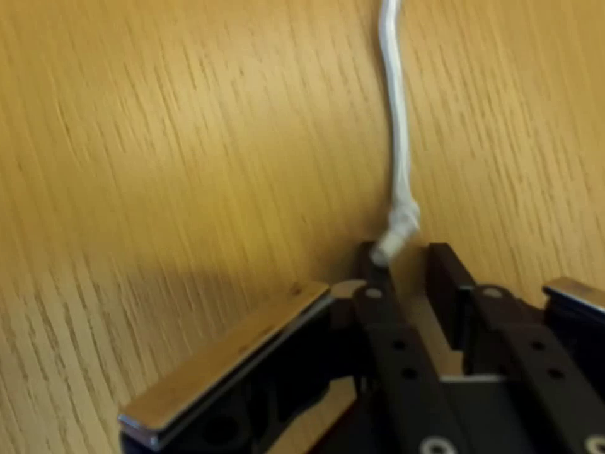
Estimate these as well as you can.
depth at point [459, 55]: 17 centimeters
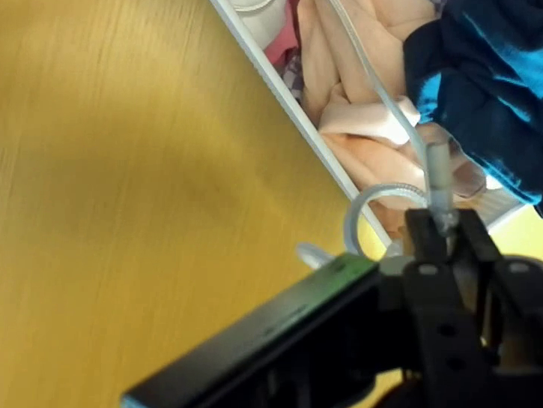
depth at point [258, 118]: 50 centimeters
